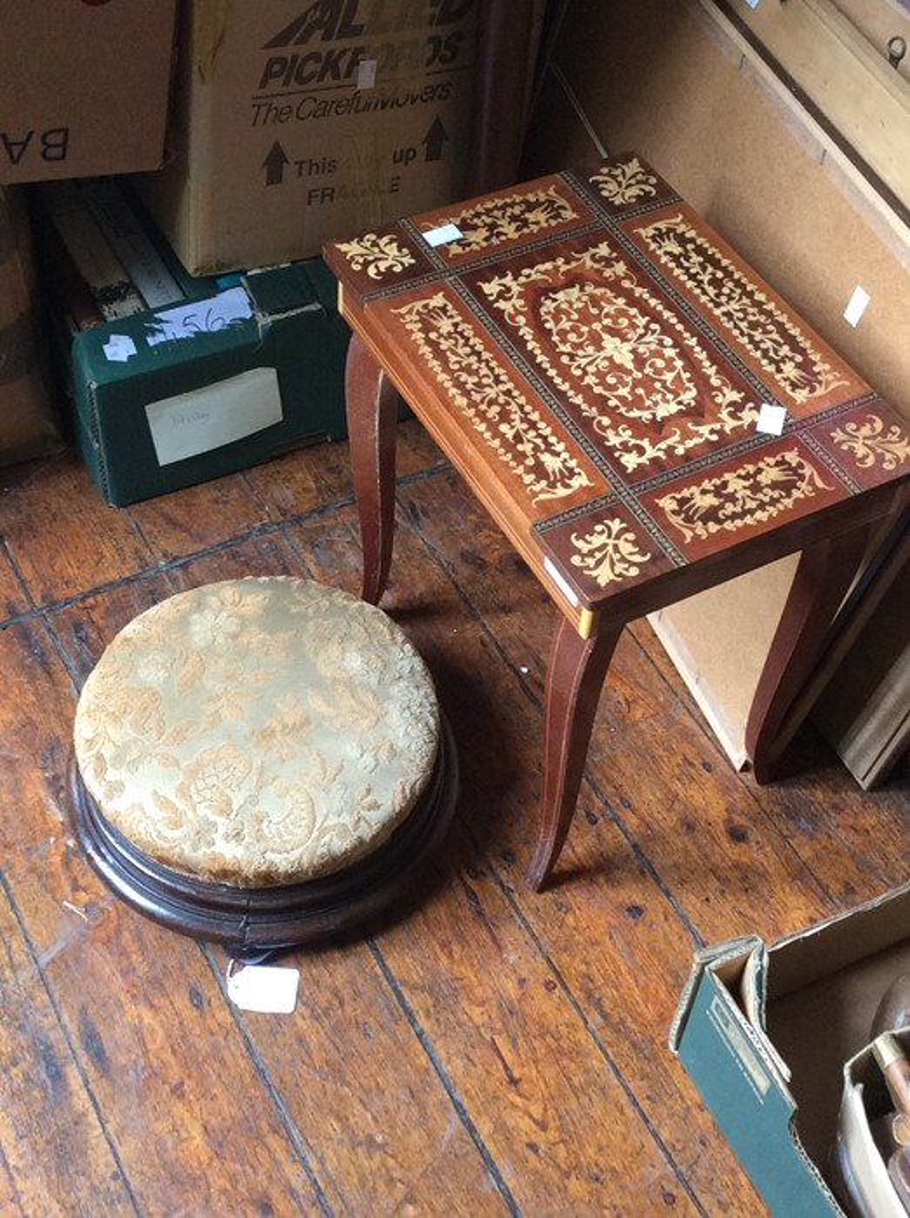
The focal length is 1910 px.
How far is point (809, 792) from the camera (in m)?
1.645
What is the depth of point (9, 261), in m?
1.627
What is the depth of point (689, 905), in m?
1.575
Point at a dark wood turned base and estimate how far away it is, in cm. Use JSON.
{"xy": [268, 905], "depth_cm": 148.4}
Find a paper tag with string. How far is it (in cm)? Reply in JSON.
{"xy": [263, 987], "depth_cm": 150.7}
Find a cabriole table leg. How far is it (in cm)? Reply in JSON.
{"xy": [373, 460], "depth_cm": 156.8}
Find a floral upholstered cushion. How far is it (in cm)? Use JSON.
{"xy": [256, 731], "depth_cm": 146.8}
